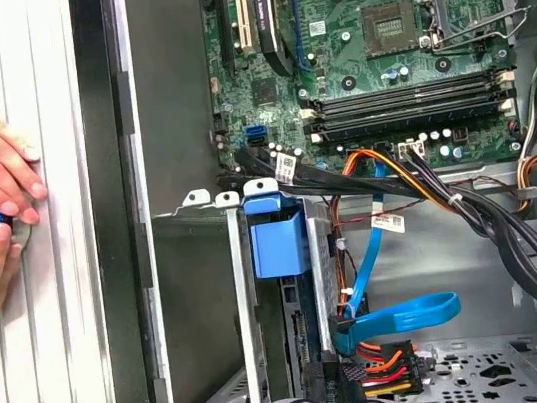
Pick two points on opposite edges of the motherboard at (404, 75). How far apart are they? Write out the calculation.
Actual span ≈ 24.3 cm
Edge pixels: (210, 77), (513, 74)
Span in the image = √((513 - 210)² + (77 - 74)²) = 303 px
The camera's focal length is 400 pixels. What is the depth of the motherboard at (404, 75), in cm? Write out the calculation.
Distance from the camera = focal length × actual span / span in the image = 400 × 24.3 / 303 = 32.1 cm
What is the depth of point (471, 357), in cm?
31.0
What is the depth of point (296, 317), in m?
0.20
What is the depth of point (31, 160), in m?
0.40
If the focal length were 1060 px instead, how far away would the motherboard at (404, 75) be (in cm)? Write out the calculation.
Distance from the camera = focal length × actual span / span in the image = 1060 × 24.3 / 303 = 85.0 cm
